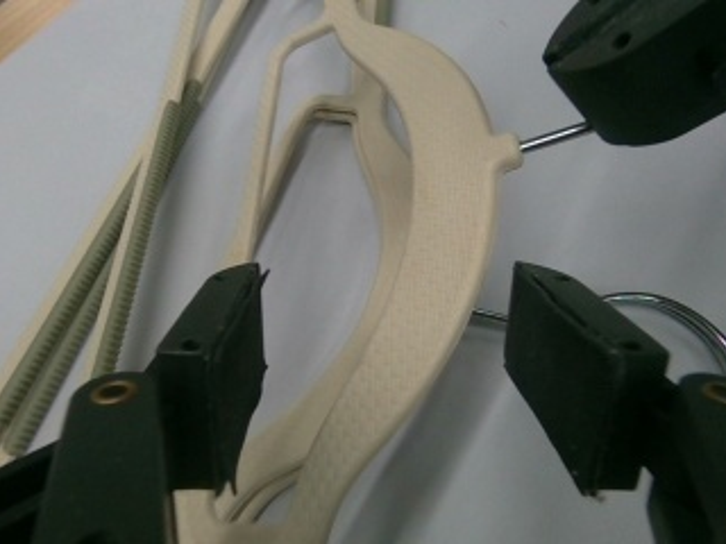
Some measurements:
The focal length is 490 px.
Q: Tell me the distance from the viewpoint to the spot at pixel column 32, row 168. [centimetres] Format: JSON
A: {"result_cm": 20.6}
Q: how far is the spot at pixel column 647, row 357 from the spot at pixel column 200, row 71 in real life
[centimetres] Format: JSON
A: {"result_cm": 20.3}
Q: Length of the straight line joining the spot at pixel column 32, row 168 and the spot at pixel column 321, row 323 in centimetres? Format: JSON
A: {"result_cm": 15.3}
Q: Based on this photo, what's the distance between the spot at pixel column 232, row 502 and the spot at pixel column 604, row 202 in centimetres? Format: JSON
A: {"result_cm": 14.4}
